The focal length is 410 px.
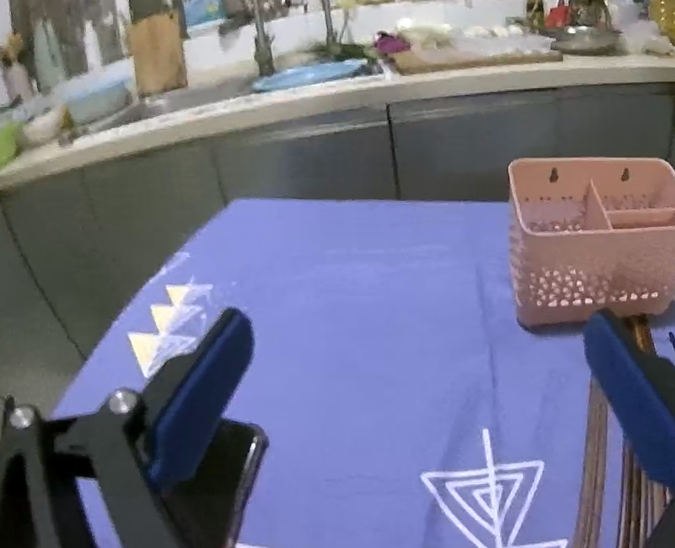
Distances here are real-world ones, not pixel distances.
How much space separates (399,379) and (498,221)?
0.26 metres

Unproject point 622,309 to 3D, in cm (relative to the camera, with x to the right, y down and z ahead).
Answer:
(24.4, 4.0, 30.0)

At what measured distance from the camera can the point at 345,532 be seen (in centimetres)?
23.6

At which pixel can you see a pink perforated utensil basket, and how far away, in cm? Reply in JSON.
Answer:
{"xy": [603, 251], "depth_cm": 26.5}

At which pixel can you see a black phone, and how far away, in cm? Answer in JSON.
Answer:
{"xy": [230, 486], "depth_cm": 26.5}

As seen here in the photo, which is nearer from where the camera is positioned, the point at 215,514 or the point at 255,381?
the point at 215,514

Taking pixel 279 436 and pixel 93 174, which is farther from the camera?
pixel 93 174

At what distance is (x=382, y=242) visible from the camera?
481mm

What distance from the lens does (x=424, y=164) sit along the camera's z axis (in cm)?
81.9

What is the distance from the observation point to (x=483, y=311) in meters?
0.36

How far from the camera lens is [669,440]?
60mm

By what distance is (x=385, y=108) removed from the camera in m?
0.76

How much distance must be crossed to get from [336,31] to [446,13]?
36.2 centimetres

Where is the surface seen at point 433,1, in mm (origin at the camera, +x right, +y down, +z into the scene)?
(265, -825, 1038)

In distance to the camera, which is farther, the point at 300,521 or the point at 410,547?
the point at 300,521

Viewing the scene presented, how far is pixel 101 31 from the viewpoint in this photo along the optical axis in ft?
3.68

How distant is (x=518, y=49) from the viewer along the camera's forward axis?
30.03 inches

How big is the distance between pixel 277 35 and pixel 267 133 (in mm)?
551

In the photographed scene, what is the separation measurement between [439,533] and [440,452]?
0.06 meters
